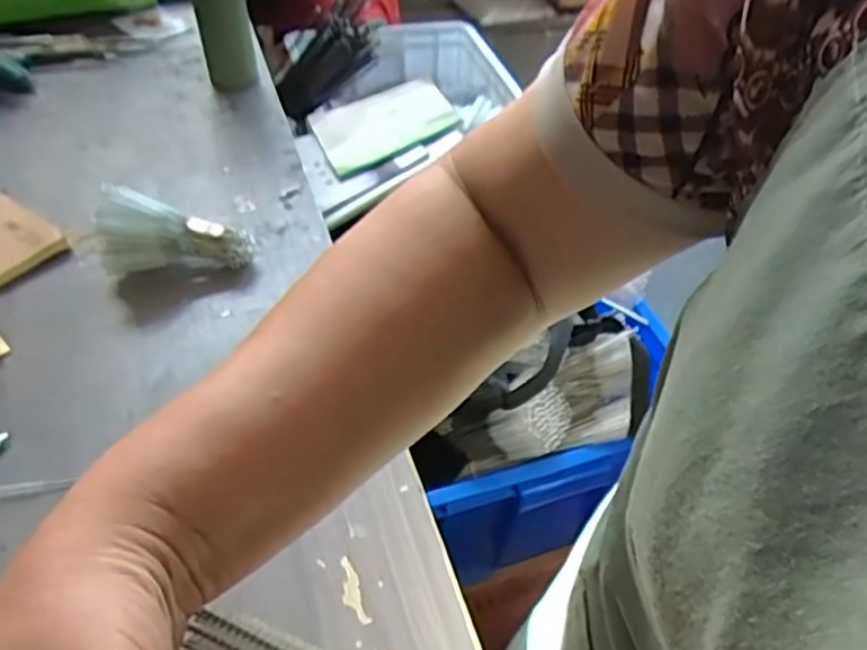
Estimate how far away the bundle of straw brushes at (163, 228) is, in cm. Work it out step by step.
Edges: (95, 211), (250, 263)
True span ~ 15.8 cm
Span in pixels = sqrt((250 - 95)**2 + (263 - 211)**2) = 163 px
Focal length ~ 760 px
Depth = focal length * true span / span in pixels = 760 * 15.8 / 163 = 73.7 cm
